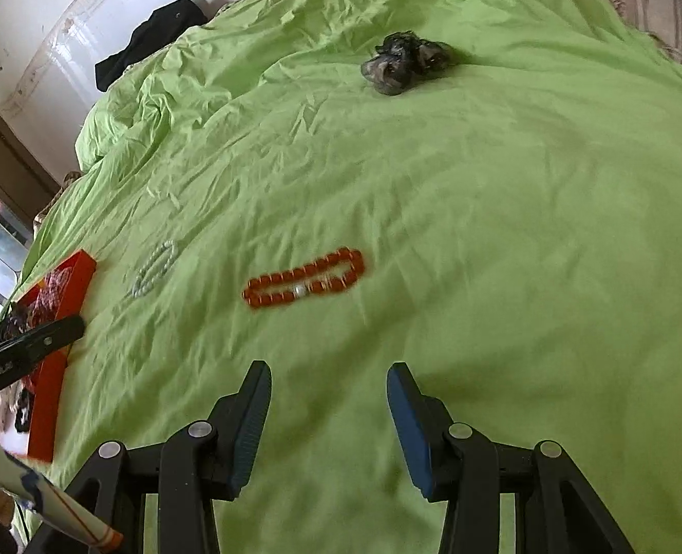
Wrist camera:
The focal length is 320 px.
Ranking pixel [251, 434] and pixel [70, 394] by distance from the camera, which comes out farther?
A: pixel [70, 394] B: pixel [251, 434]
A
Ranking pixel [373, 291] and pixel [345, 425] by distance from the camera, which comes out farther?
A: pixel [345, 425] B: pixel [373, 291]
B
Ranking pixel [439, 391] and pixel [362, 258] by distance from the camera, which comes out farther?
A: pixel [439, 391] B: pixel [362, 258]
B
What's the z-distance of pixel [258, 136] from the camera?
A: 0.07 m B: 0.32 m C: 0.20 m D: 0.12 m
B
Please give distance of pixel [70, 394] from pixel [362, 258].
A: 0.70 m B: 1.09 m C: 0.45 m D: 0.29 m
D
